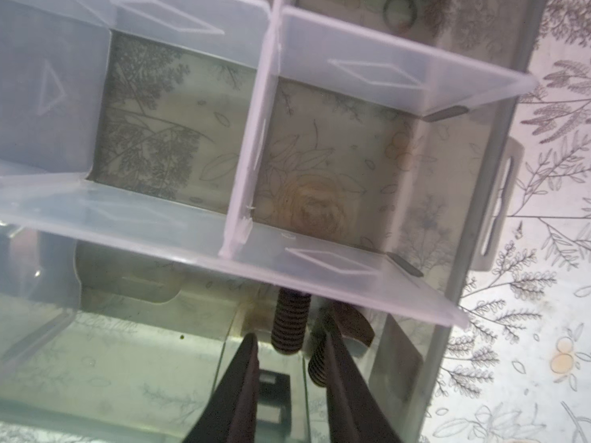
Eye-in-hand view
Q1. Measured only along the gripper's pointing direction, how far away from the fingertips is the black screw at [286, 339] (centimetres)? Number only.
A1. 1.2

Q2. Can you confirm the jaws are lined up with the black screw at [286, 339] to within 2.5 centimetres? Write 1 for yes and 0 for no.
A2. 1

